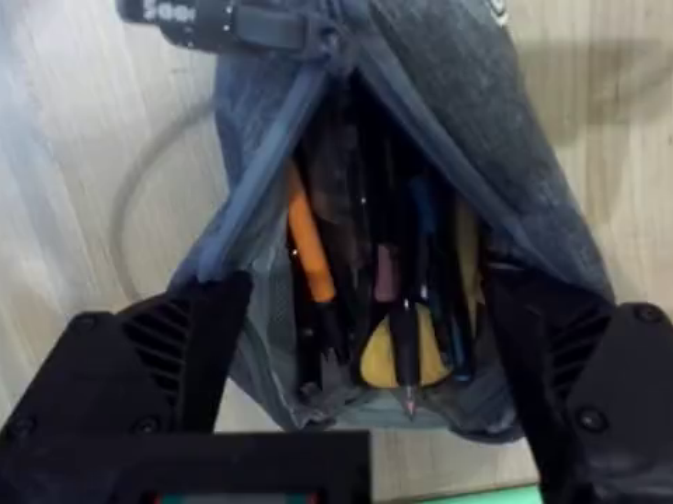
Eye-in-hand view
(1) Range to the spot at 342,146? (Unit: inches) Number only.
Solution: 8.2
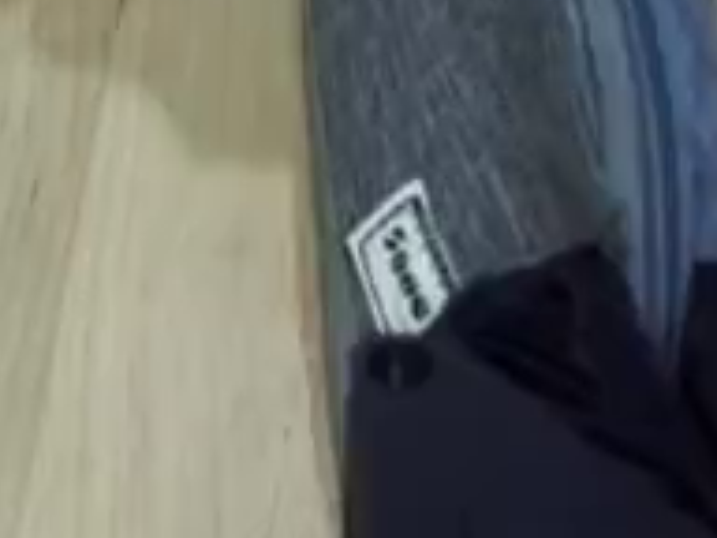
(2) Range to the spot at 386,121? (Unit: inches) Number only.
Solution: 8.8
